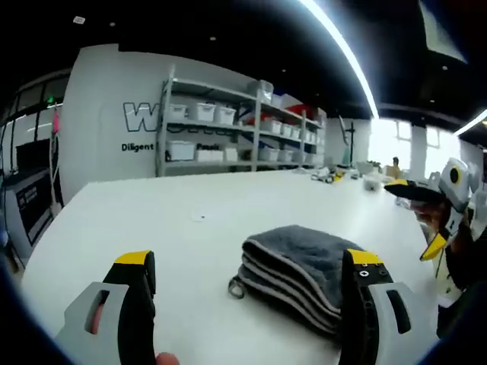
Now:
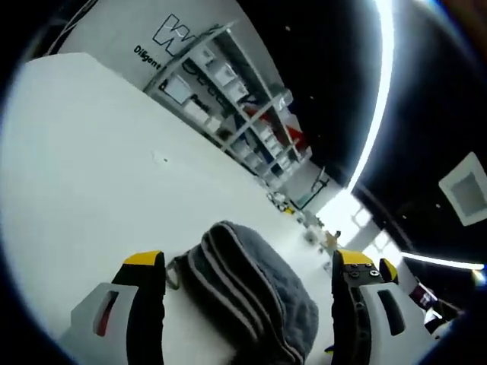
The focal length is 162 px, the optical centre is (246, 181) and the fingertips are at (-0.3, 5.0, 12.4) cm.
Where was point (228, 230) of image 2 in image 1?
[251, 241]
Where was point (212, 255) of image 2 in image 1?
[251, 264]
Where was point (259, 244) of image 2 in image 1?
[291, 234]
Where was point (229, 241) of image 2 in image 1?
[256, 249]
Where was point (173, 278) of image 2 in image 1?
[238, 291]
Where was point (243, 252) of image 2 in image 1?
[267, 251]
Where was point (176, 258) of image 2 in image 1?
[234, 278]
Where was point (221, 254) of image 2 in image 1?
[257, 260]
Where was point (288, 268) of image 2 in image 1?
[330, 236]
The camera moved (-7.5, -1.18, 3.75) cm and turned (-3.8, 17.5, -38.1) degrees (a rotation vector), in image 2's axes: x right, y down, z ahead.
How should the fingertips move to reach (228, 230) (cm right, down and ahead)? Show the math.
Same point in image 1: (251, 241)
Lens distortion: small
Corrected for the turn = (251, 241) rotated by (3.8, -17.5, 38.1) degrees = (167, 207)
Disparity in x = 167 - 228 = -61 px
Pixels from centre = 167 - 246 = -79 px
Depth = (focal length × move right - pixels from centre × move ahead) / disparity = (162 × (-7.5) - (-79) × 3.75) / (-61) = (-1215 - (-296.25)) / (-61) = -918.75 / (-61) = 15.1 cm
Right of the camera = (x - centre x) × depth / focal length = (228 - 246) × 15.1 / 162 = -1.7 cm
Down from the camera = (y - centre y) × depth / focal length = (230 - 181) × 15.1 / 162 = 4.6 cm
Offset = (right, down, depth) - fingertips = (-1.7, 4.6, 15.1) - (-0.3, 5.0, 12.4) = (-1.4, -0.4, 2.7) cm
If I closed now, would that point be between the fingertips? no
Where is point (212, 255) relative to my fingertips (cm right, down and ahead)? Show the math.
Same point in image 1: (251, 264)
Lens distortion: small
Corrected for the turn = (251, 264) rotated by (3.8, -17.5, 38.1) degrees = (152, 226)
Disparity in x = 152 - 212 = -60 px
Pixels from centre = 152 - 246 = -94 px
Depth = (focal length × move right - pixels from centre × move ahead) / disparity = (162 × (-7.5) - (-94) × 3.75) / (-60) = (-1215 - (-352.5)) / (-60) = -862.5 / (-60) = 14.4 cm
Right of the camera ≈ -3.3 cm
Down from the camera ≈ 7.2 cm
Offset = (right, down, depth) - fingertips = (-3.3, 7.2, 14.4) - (-0.3, 5.0, 12.4) = (-3.0, 2.2, 2.0) cm
If I closed now, would that point be between the fingertips? no
